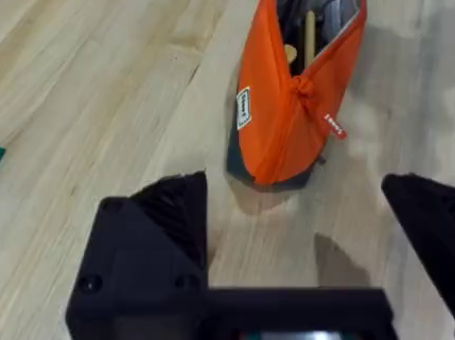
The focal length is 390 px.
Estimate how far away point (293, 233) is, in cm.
34.3
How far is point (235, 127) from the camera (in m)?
0.386
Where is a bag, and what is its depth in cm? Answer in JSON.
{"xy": [280, 108], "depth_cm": 29.9}
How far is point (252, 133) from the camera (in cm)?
33.2
